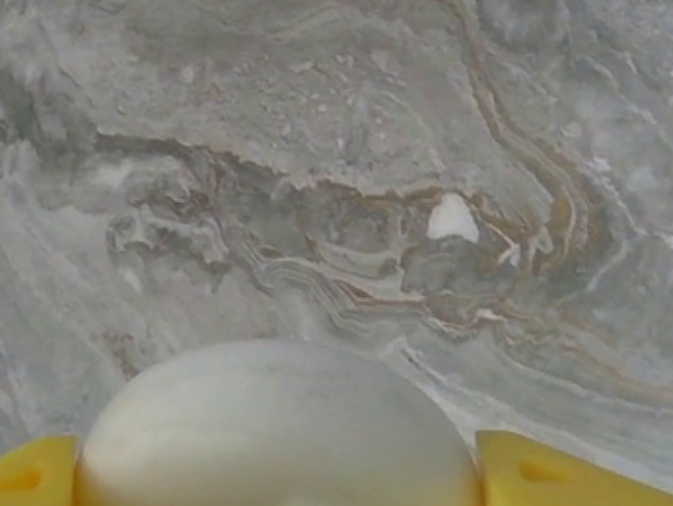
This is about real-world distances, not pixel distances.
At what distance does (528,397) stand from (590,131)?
0.091 m

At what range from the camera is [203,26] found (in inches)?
15.24

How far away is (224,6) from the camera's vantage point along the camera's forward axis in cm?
37.6

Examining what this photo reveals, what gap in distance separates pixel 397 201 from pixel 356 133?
0.121ft

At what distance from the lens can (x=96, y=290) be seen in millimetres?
435

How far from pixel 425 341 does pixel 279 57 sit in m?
0.149

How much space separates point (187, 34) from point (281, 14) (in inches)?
2.72

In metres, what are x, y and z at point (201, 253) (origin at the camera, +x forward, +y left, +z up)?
(0.377, 0.068, 0.000)

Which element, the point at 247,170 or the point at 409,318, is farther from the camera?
the point at 247,170

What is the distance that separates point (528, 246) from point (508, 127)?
4.3 cm

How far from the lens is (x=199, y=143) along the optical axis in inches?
15.07

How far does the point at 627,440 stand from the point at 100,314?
0.292 meters

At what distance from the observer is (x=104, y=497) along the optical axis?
0.263 feet

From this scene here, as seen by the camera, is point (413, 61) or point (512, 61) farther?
point (413, 61)

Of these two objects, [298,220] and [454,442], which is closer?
[454,442]

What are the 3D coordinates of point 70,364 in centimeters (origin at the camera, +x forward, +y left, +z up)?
(44.7, 15.8, -6.7)

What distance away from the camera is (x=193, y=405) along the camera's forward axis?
0.079 m

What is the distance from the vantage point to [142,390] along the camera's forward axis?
0.271ft

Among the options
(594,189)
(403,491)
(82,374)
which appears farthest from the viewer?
(82,374)

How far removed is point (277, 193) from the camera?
34.6 cm

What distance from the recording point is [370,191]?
1.022ft

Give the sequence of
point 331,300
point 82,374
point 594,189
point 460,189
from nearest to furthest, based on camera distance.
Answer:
point 594,189 → point 460,189 → point 331,300 → point 82,374

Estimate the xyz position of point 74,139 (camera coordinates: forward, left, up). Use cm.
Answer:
(46.2, 16.5, 7.1)
